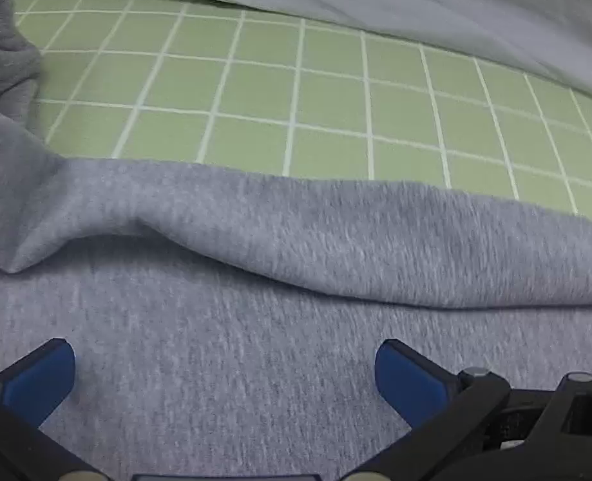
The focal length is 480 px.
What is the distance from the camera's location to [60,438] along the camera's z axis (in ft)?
0.426

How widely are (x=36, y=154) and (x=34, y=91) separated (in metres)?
0.075

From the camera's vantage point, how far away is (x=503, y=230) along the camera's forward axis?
17.9cm

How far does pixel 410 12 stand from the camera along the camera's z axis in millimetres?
271

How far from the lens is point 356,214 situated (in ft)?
0.584

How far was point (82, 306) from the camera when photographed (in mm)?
156

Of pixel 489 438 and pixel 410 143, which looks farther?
pixel 410 143

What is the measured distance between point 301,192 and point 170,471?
0.109 meters

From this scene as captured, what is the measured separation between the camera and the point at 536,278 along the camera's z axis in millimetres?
175

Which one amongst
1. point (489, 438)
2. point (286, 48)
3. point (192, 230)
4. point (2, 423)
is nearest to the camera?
point (2, 423)

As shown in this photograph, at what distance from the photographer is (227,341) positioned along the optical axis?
0.157 m

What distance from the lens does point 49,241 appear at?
6.10 inches

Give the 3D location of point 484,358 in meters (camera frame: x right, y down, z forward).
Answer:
(0.069, 0.042, 0.160)

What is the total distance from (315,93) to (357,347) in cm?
13.6

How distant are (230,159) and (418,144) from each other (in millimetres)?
92

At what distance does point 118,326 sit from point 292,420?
0.067 m

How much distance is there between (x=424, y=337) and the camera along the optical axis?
0.537ft

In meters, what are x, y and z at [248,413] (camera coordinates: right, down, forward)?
(-0.014, 0.055, 0.145)

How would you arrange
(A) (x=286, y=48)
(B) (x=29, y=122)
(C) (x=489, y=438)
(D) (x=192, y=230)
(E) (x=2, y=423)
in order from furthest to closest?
(A) (x=286, y=48), (B) (x=29, y=122), (D) (x=192, y=230), (C) (x=489, y=438), (E) (x=2, y=423)

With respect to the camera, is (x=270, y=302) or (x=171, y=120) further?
(x=171, y=120)

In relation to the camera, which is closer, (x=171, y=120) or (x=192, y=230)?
(x=192, y=230)

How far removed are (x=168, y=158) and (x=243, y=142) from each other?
0.034m

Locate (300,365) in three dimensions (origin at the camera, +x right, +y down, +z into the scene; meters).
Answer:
(0.002, 0.041, 0.155)
